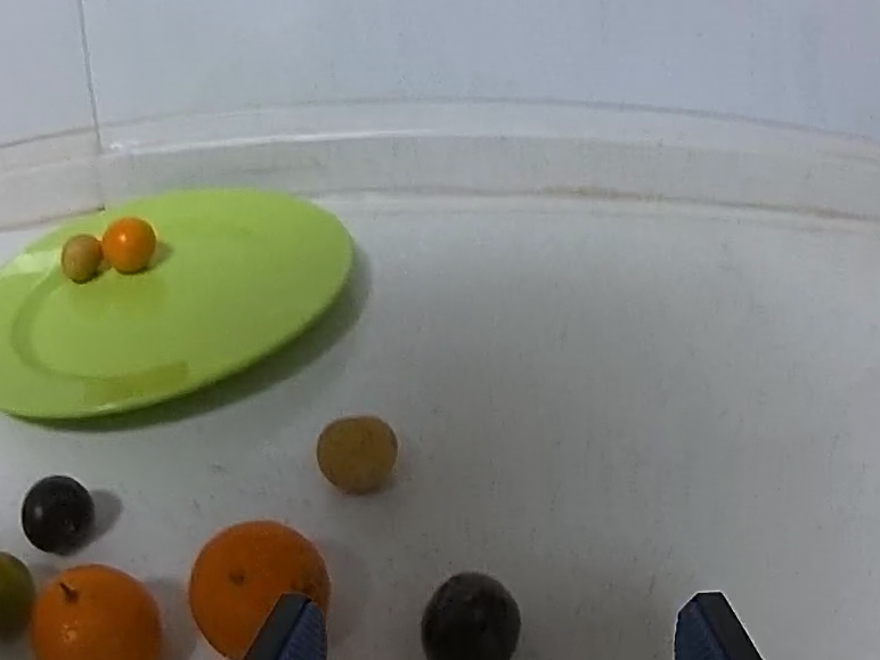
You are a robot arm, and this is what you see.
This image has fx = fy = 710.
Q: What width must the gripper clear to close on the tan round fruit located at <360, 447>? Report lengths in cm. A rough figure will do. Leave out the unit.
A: 3
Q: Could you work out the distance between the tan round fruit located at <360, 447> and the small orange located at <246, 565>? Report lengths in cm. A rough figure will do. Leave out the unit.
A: 7
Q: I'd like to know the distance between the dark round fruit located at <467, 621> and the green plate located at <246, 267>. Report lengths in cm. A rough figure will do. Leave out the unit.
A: 25
